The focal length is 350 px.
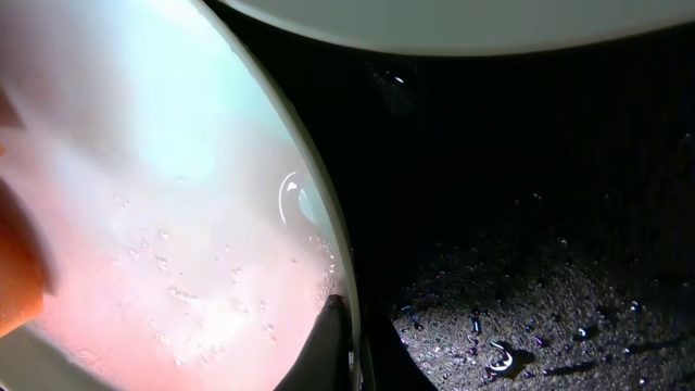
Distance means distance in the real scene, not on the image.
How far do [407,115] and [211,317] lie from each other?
90 millimetres

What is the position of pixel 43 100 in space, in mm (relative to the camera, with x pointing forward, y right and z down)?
(109, -94, -29)

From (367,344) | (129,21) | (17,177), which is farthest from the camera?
(17,177)

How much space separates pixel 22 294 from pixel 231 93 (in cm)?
13.2

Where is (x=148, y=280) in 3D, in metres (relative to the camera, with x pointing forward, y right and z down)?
(0.121, -0.068, 0.030)

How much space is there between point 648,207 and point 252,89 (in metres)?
0.09

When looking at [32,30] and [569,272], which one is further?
[32,30]

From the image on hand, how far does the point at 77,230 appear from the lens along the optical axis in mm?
125

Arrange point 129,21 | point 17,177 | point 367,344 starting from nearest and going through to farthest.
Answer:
point 367,344
point 129,21
point 17,177

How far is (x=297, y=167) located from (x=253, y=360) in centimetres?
6.8

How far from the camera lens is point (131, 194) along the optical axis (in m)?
0.11

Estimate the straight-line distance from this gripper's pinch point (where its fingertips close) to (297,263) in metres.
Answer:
0.02

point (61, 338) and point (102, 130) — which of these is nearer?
point (102, 130)

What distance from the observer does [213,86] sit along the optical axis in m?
0.09

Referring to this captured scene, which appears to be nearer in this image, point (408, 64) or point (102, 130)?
point (408, 64)

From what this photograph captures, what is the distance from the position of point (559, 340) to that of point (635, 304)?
18mm

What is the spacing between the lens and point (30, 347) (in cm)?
15.1

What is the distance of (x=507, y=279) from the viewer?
84 mm

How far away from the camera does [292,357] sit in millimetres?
107

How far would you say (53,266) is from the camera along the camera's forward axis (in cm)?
13.7

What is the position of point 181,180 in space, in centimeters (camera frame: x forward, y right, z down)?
(10.3, -4.8, -0.4)

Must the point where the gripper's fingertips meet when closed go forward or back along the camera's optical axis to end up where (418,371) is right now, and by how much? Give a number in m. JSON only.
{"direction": "back", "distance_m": 0.037}

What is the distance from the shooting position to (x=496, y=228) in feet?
0.27

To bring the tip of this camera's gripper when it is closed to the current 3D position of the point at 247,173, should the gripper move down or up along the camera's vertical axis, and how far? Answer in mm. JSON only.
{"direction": "up", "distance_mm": 40}

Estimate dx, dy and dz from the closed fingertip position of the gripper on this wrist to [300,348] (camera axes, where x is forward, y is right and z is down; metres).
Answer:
(0.010, -0.013, 0.011)

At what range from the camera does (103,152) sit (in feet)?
0.36

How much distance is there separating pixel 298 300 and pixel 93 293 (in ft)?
0.29
